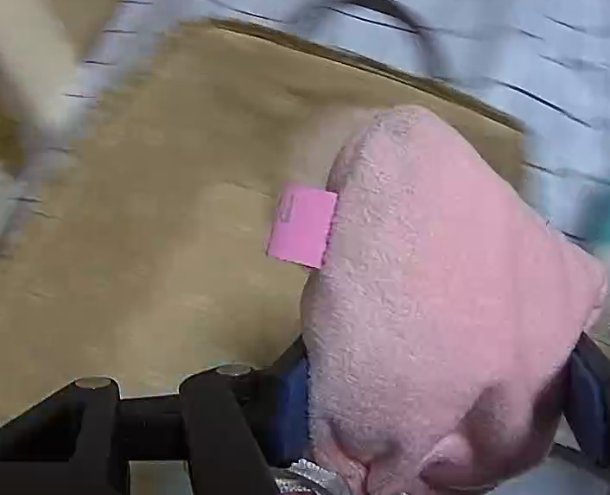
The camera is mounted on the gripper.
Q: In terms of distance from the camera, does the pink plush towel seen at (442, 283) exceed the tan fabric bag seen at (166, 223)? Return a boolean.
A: false
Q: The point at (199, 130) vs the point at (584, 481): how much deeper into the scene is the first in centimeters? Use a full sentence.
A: The extra depth of the point at (199, 130) over the point at (584, 481) is 6.7 cm.
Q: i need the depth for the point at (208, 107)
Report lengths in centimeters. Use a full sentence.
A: Measured from the camera, the point at (208, 107) is 32.4 cm away.
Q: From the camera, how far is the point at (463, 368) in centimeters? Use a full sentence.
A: The depth of the point at (463, 368) is 11.8 cm.
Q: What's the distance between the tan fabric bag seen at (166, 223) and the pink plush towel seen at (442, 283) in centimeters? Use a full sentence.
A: The distance of the tan fabric bag seen at (166, 223) from the pink plush towel seen at (442, 283) is about 22.2 cm.
